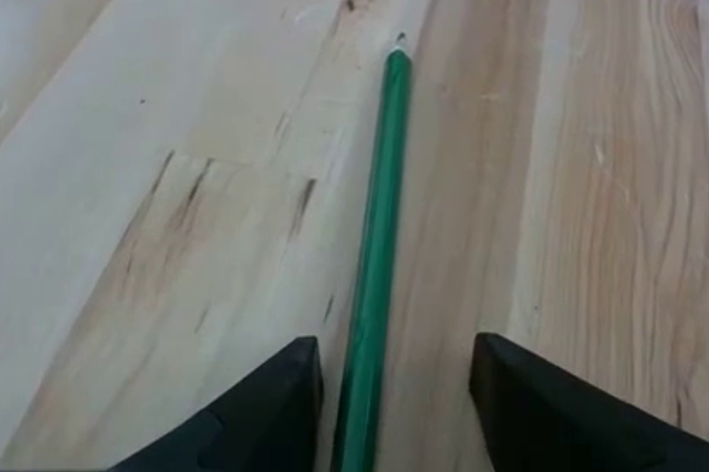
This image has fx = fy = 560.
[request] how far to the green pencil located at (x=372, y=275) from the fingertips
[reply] Approx. 0.017m
